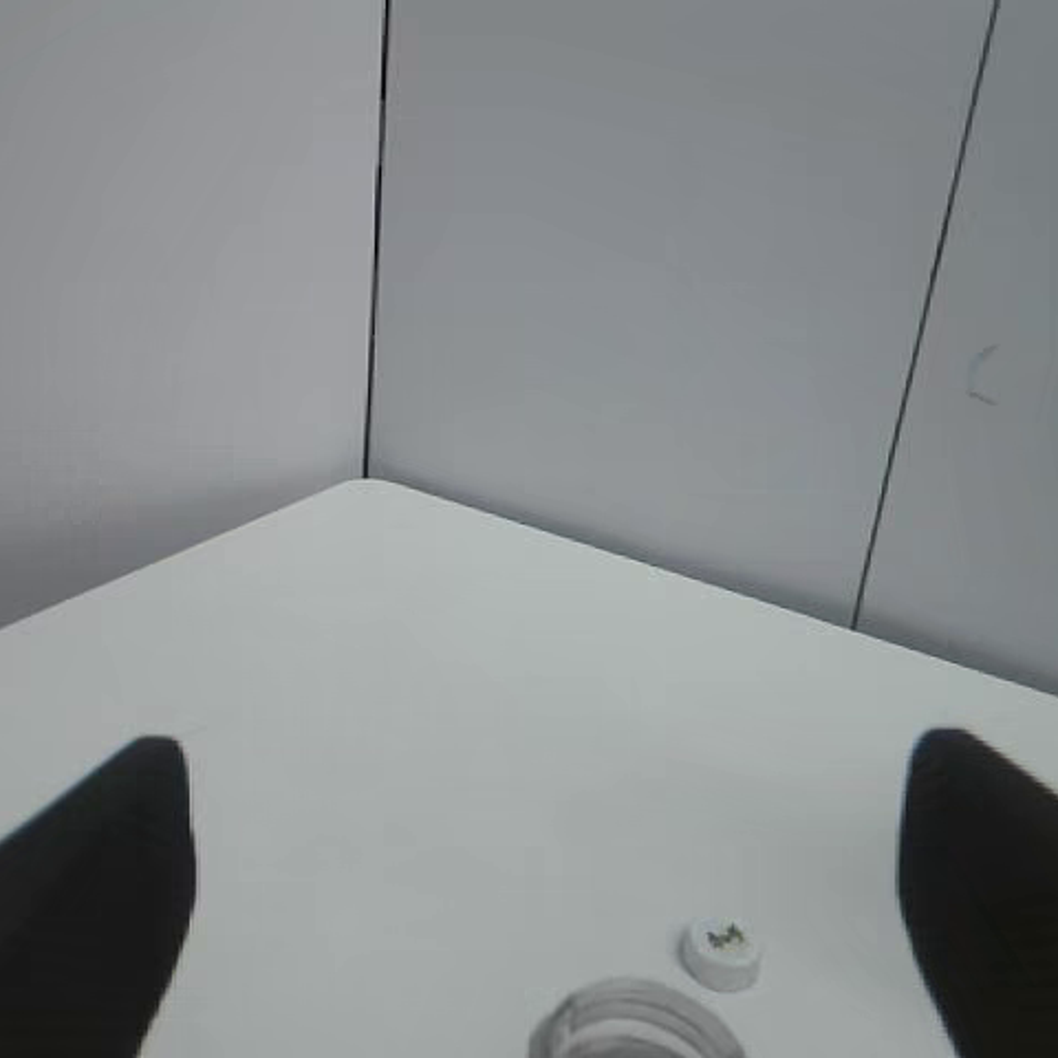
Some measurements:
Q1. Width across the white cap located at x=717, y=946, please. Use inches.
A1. 1.1in

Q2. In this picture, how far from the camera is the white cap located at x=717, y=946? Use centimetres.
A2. 40.4cm

